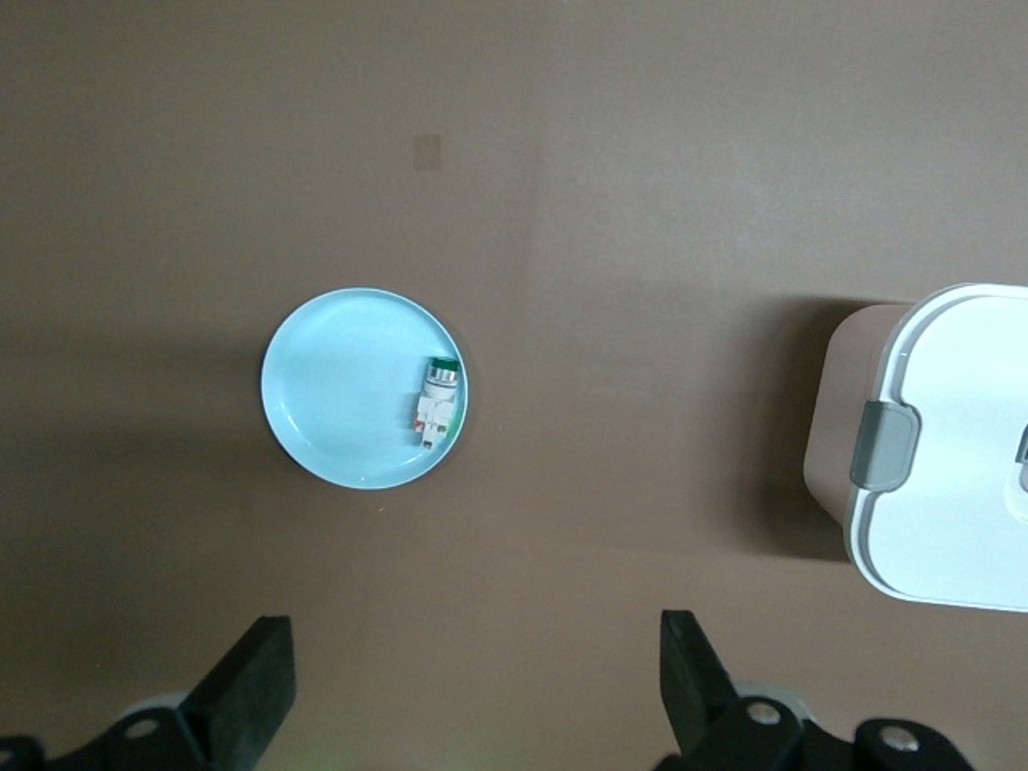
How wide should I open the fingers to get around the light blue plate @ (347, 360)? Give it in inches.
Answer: 7.3 in
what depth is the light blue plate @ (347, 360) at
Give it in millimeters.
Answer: 568 mm
